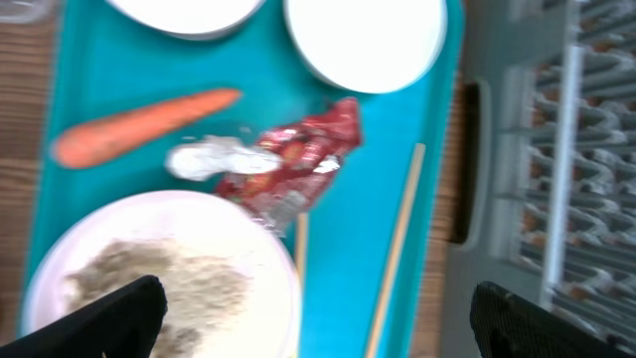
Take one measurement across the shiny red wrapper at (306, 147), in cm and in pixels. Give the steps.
Actual span ≈ 11.2 cm
Endpoints: (249, 211), (352, 97)
Apparent span = sqrt((352 - 249)^2 + (211 - 97)^2) = 154 px
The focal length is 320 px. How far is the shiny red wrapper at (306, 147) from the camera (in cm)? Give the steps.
Distance from the camera = focal length * actual span / apparent span = 320 * 11.2 / 154 = 23.3 cm
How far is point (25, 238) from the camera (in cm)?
23.4
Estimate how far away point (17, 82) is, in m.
0.23
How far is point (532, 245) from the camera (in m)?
0.24
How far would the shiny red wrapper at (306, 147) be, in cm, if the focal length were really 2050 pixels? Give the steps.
Distance from the camera = focal length * actual span / apparent span = 2050 * 11.2 / 154 = 149.1 cm
